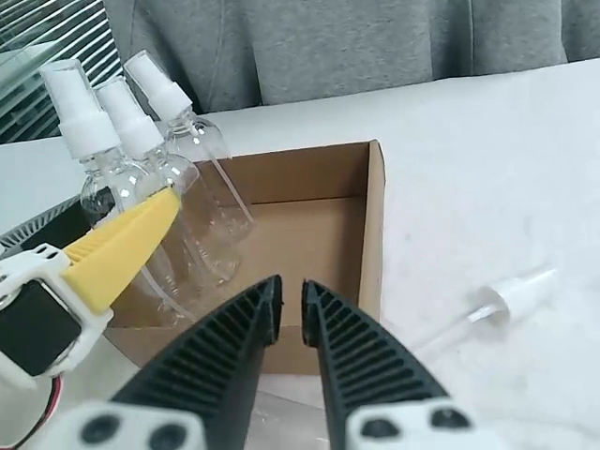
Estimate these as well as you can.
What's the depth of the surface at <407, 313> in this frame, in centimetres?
27.0 cm.
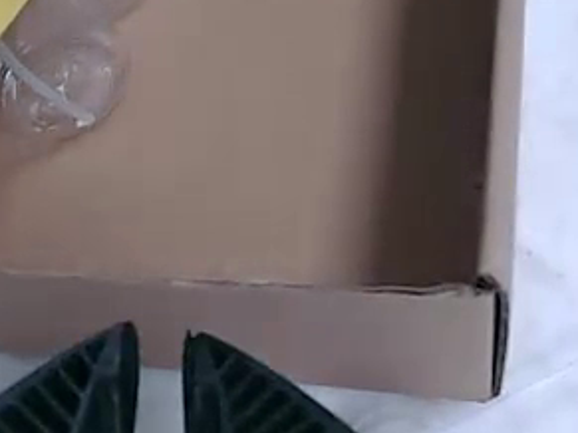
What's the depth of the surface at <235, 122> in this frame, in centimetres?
27.8 cm.
